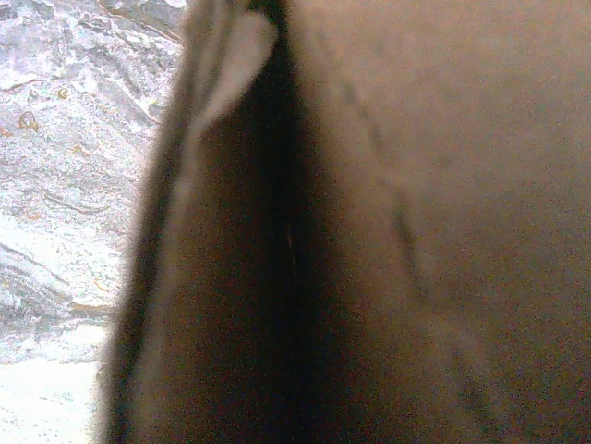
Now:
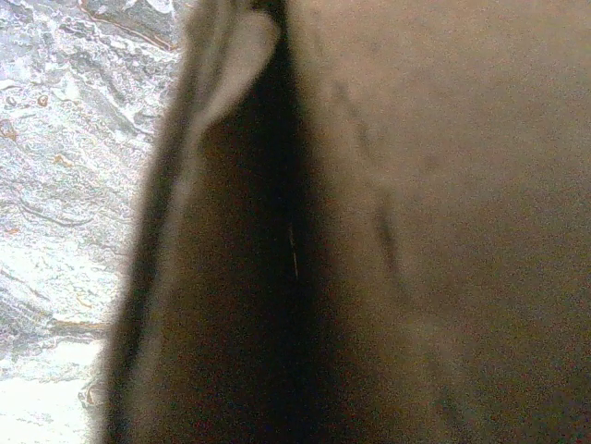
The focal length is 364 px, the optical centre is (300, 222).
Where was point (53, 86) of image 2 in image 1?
[72, 79]
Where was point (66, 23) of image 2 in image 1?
[84, 19]
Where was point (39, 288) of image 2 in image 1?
[59, 272]
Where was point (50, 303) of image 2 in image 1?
[70, 287]
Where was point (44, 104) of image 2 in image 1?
[64, 96]
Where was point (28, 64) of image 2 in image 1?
[49, 58]
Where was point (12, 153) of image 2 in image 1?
[34, 143]
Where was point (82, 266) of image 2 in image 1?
[100, 252]
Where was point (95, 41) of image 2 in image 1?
[112, 35]
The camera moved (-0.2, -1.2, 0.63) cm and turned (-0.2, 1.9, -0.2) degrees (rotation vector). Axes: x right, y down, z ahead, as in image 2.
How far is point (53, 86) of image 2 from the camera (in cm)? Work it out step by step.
In image 1: (72, 79)
Lens distortion: small
Without the rotation = (72, 79) rotated by (0.2, -1.9, 0.2) degrees = (55, 74)
Disparity in y = 74 - 86 = -12 px
Pixels from centre = 74 - 222 = -148 px
Depth = (focal length * move down - pixels from centre * move ahead) / disparity = (364 * (-1.2) - (-148) * 0.63) / (-12) = (-436.8 - (-93.24)) / (-12) = -343.56 / (-12) = 28.6 cm
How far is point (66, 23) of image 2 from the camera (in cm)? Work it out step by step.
In image 1: (84, 19)
Lens distortion: small
Without the rotation = (84, 19) rotated by (0.2, -1.9, 0.2) degrees = (68, 12)
Disparity in y = 12 - 23 = -11 px
Pixels from centre = 12 - 222 = -210 px
Depth = (focal length * move down - pixels from centre * move ahead) / disparity = (364 * (-1.2) - (-210) * 0.63) / (-11) = (-436.8 - (-132.3)) / (-11) = -304.5 / (-11) = 27.7 cm
